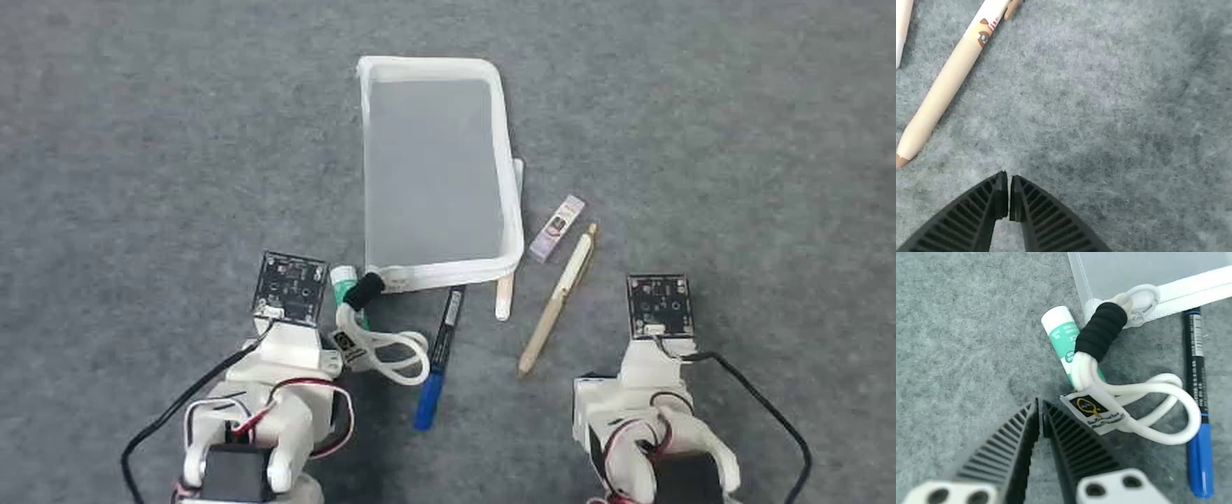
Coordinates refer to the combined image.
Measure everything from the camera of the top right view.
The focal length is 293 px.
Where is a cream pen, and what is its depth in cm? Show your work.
Position in the image: (956, 69)
Endpoints: (945, 62), (966, 75)
Size in the image = √((966 − 945)² + (75 − 62)²) = 25 px
Physical size ≈ 1.2 cm
Distance = focal length × physical size / size in the image = 293 × 1.2 / 25 = 14.1 cm
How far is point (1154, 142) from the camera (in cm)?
14.3
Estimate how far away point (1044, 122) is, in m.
0.15
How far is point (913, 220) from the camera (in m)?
0.15
